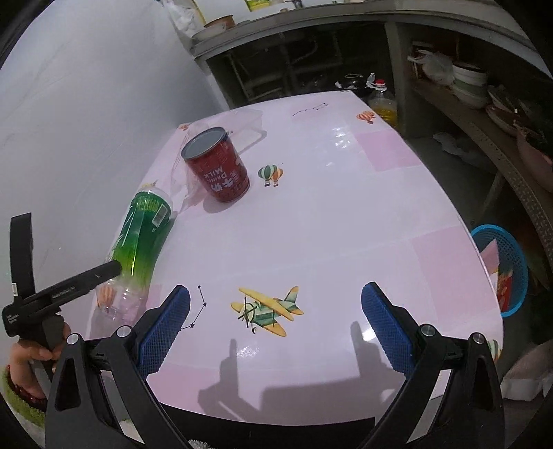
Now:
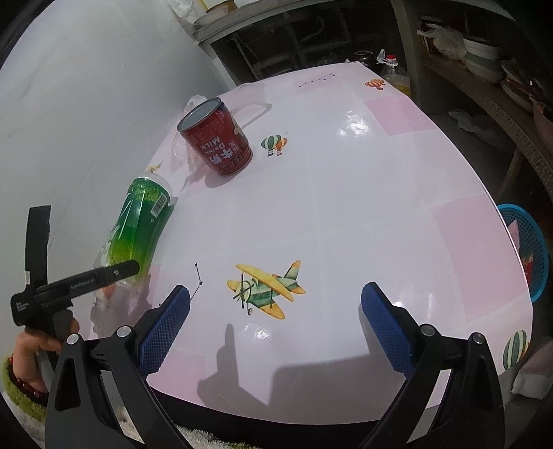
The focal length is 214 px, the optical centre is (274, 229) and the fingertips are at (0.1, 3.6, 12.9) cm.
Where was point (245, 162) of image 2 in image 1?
[243, 191]
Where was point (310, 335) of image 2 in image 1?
[308, 349]
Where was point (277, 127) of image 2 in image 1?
[272, 156]
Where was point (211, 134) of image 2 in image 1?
[214, 164]
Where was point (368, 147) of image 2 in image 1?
[357, 180]
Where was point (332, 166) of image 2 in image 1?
[325, 198]
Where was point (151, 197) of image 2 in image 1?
[152, 208]
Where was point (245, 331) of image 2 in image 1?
[249, 346]
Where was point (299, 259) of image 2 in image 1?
[297, 285]
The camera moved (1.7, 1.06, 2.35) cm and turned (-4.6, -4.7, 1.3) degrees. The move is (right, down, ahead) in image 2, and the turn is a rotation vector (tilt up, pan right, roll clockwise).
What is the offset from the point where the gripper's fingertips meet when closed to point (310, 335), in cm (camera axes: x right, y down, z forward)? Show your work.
In image 1: (308, 349)
Lens distortion: noticeable, but triangulation still works here
Without the rotation = (308, 349) rotated by (4.6, 4.7, -1.3) degrees = (327, 328)
Disparity in x = 327 − 310 = 17 px
Pixels from centre = 327 − 274 = 53 px
Depth = (focal length × move right − pixels from centre × move ahead) ÷ disparity = (214 × 1.7 − 53 × 2.35) ÷ 17 = (363.8 − 124.55) ÷ 17 = 239.25 ÷ 17 = 14.1 cm
Right of the camera ≈ 2.6 cm
Down from the camera ≈ 7.8 cm
Offset = (right, down, depth) − fingertips = (2.6, 7.8, 14.1) − (0.1, 3.6, 12.9) = (2.5, 4.2, 1.2) cm
Between the fingers? no
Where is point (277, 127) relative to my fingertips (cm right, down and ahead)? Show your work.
In image 1: (272, 156)
Lens distortion: small
Without the rotation = (272, 156) rotated by (4.6, 4.7, -1.3) degrees = (288, 136)
Disparity in x = 288 − 277 = 11 px
Pixels from centre = 288 − 274 = 14 px
Depth = (focal length × move right − pixels from centre × move ahead) ÷ disparity = (214 × 1.7 − 14 × 2.35) ÷ 11 = (363.8 − 32.9) ÷ 11 = 330.9 ÷ 11 = 30.1 cm
Right of the camera ≈ 0.3 cm
Down from the camera ≈ -15.7 cm
Offset = (right, down, depth) − fingertips = (0.3, -15.7, 30.1) − (0.1, 3.6, 12.9) = (0.2, -19.3, 17.2) cm
Between the fingers? no
